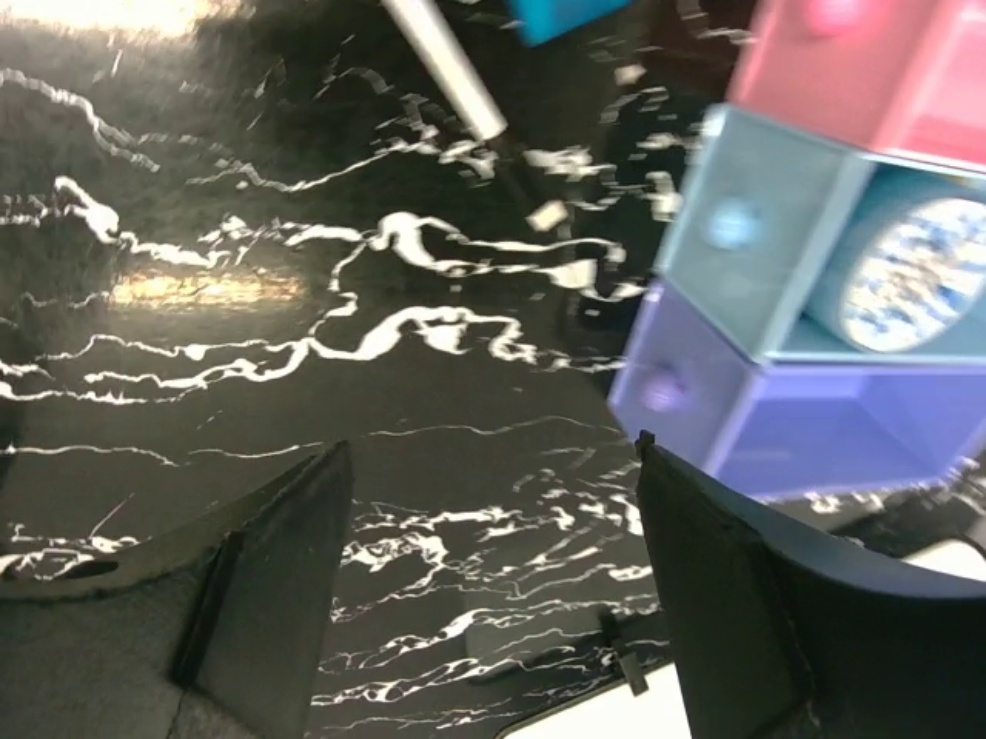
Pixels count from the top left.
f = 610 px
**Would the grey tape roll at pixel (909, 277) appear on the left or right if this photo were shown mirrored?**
Left

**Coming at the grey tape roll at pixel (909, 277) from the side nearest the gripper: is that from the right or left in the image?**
Left

